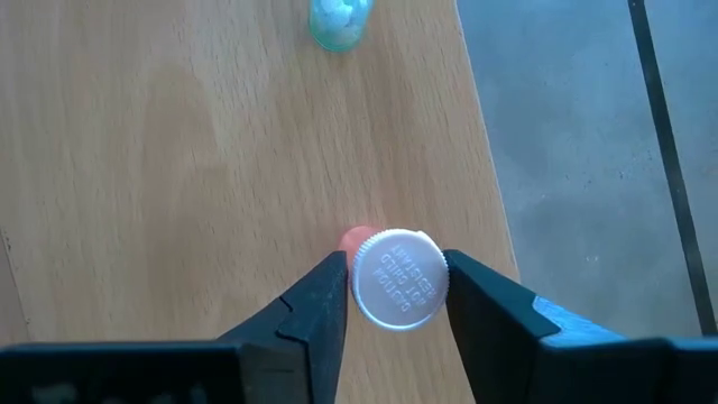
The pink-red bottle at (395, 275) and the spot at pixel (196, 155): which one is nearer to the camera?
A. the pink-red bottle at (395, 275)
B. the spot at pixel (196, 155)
A

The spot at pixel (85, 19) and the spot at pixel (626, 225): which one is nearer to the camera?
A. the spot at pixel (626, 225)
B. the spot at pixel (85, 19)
B

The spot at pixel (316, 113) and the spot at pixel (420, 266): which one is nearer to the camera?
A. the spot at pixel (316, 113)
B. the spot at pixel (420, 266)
B

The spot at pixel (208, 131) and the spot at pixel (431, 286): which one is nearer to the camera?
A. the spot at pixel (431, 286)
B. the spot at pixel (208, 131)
A

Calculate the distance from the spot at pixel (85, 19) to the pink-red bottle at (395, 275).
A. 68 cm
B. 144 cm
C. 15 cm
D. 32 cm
C

